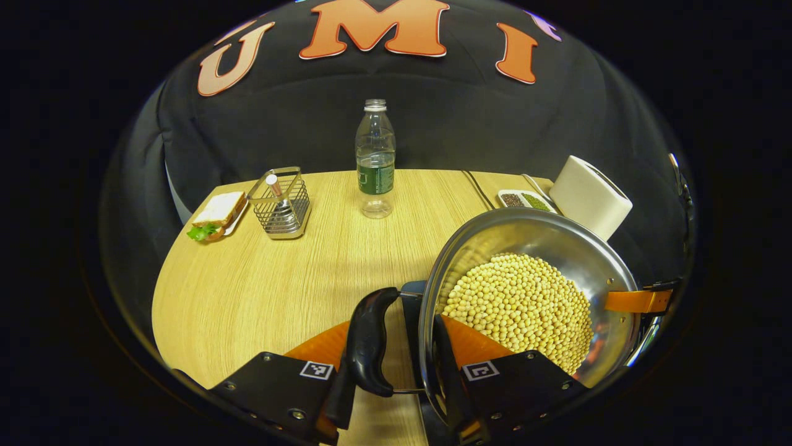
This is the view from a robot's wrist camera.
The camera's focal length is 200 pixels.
Q: Could you tell me the width of the bottle near (375, 140)? Report lengths in meters. Reply in plain English.
A: Best guess: 0.060 meters.
Q: From the camera's point of view, which is nearer: the black side handle near (367, 339) or the bottle near (375, 140)? Reply in plain English.
A: It's the black side handle.
